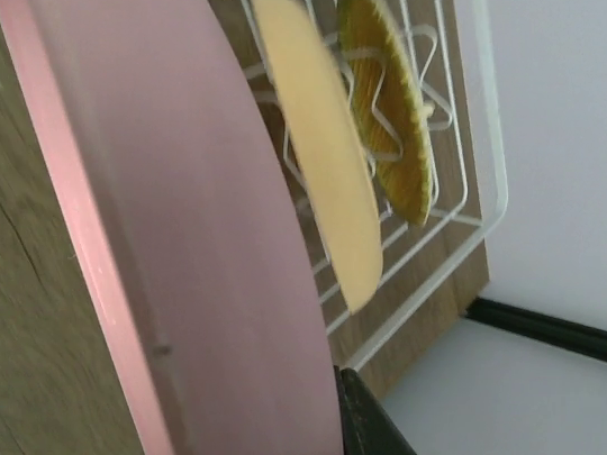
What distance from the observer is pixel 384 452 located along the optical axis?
0.058 m

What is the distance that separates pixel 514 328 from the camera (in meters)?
0.637

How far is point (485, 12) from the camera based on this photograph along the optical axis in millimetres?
497

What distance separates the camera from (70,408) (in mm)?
280

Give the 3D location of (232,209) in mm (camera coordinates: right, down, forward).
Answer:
(-10, -2, 59)

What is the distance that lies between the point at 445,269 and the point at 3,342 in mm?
467

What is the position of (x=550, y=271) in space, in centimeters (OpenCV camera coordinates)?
(33.0, 5.9, 59.0)

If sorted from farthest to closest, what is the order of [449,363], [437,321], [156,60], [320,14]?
[449,363] > [437,321] > [320,14] > [156,60]

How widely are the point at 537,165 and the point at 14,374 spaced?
562 millimetres

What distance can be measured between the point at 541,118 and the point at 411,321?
0.280 m

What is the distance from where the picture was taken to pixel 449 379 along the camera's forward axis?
1.936 ft

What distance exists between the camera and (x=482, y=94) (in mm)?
542

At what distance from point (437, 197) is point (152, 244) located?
0.510 metres

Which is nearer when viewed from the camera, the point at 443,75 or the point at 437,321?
the point at 443,75

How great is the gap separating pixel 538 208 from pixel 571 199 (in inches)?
1.63

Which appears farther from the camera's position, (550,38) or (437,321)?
(437,321)

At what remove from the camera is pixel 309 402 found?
0.205 feet

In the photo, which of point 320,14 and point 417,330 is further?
point 417,330

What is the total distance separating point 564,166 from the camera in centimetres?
51.4

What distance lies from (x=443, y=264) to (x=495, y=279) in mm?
151

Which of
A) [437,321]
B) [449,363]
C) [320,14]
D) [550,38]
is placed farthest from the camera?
[449,363]

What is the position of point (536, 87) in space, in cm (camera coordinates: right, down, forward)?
(26.1, -15.7, 49.5)

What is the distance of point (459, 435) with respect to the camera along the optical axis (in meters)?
0.511
